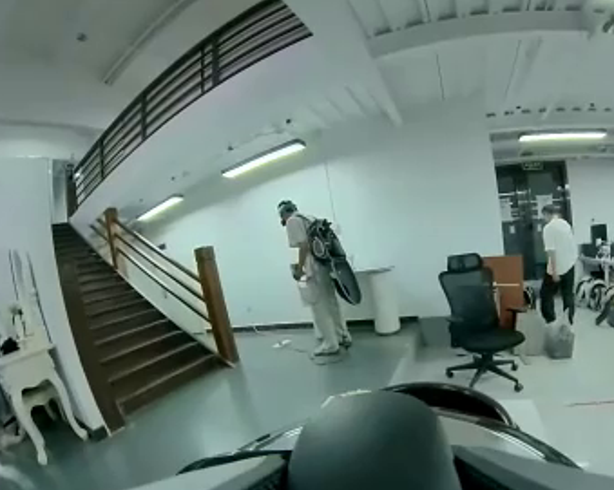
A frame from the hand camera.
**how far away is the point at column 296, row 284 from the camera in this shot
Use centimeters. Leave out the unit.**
386.7

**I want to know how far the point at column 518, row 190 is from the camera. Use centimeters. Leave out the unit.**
454.9

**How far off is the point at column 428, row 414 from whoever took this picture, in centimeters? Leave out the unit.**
8.3

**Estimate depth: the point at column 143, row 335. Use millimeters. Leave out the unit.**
2800

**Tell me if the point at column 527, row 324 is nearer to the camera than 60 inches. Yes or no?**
no

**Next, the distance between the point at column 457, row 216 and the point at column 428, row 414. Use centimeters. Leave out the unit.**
327.7

